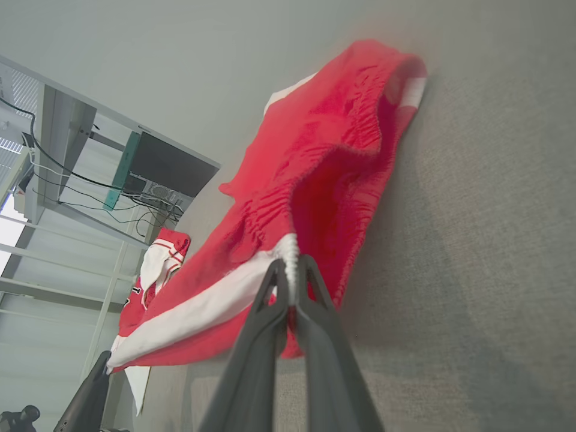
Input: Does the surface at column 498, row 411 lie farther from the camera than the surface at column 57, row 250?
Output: No.
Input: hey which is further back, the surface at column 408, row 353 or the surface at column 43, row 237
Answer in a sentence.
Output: That would be the surface at column 43, row 237.
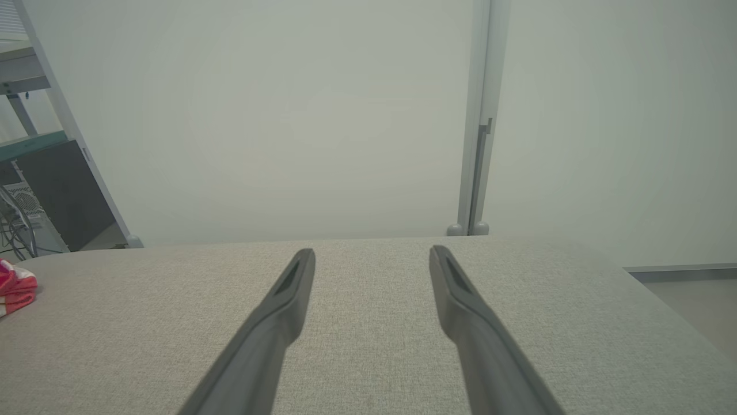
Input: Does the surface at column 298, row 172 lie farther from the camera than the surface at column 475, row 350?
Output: Yes.
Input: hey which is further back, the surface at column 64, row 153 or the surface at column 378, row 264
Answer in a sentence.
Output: That would be the surface at column 64, row 153.
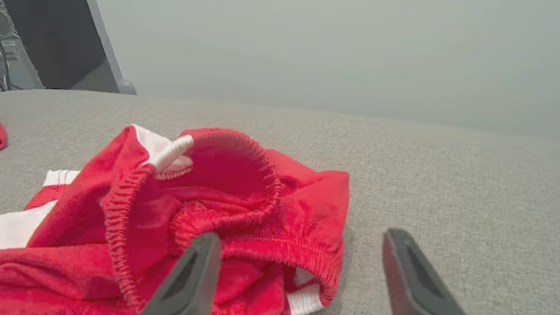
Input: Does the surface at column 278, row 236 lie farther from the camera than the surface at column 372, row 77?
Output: No.
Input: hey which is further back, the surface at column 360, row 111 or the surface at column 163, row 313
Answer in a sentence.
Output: That would be the surface at column 360, row 111.
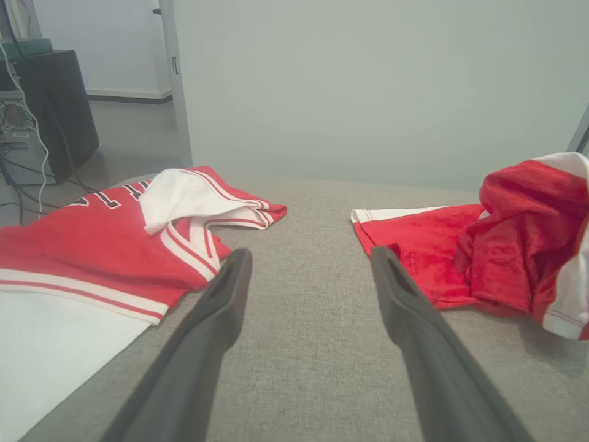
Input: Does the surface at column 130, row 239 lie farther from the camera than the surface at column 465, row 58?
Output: No.
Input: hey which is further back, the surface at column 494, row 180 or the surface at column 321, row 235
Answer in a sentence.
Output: That would be the surface at column 321, row 235.
